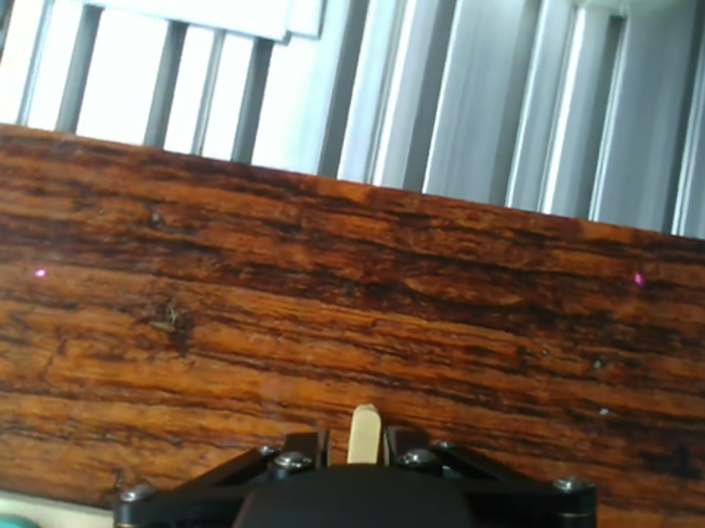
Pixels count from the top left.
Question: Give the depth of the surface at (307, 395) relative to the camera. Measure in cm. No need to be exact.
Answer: roughly 29 centimeters

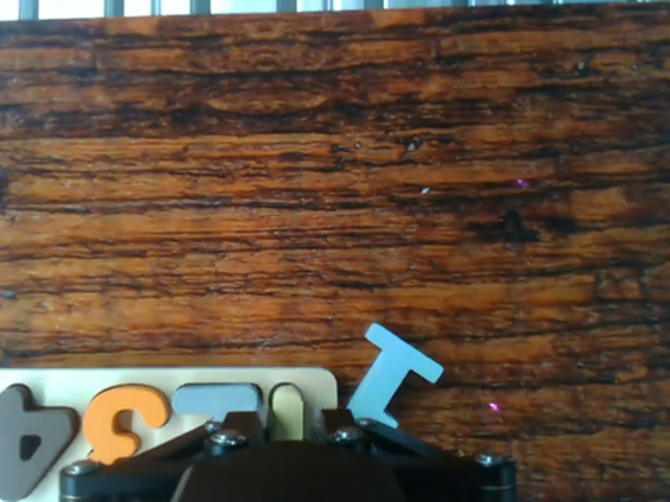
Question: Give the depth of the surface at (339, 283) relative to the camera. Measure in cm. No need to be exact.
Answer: roughly 27 centimeters

